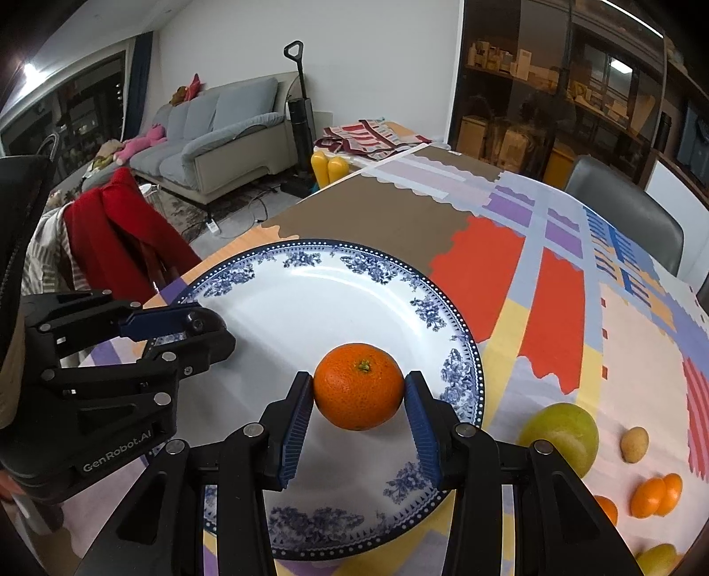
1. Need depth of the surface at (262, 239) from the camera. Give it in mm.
242 mm
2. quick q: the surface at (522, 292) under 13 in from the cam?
yes
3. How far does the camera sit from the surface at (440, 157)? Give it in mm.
433 mm
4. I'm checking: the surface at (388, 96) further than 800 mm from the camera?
yes
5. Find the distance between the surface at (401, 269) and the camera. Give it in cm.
20.2 cm
